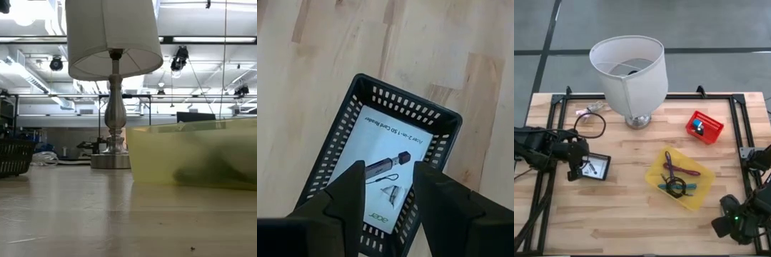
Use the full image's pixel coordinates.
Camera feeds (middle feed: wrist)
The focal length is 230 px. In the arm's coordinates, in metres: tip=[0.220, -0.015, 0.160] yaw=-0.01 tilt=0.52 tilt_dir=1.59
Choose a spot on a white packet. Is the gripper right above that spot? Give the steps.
White packet: at (387, 173)
Going straight down, the gripper lands at: (381, 170)
Error right in the image: about 0.006 m
Error up in the image: about -0.004 m
Image right, in the arm's axes = (cos(yaw), sin(yaw)) = (cos(-0.01), sin(-0.01)) = (1.000, -0.010)
Image up, in the arm's axes = (-sin(yaw), cos(yaw)) = (0.010, 1.000)
Move = error right * image right + error up * image up = 0.006 * (1.000, -0.010) + (-0.004) * (0.010, 1.000) = (0.006, -0.004) m
New position = tip + move = (0.220, -0.015) + (0.006, -0.004) = (0.226, -0.019) m
Distance to move = sqrt(0.006^2 + (-0.004)^2) = 0.007 m
Lined up (within 0.02 m)? 0.007 < 0.02, so yes
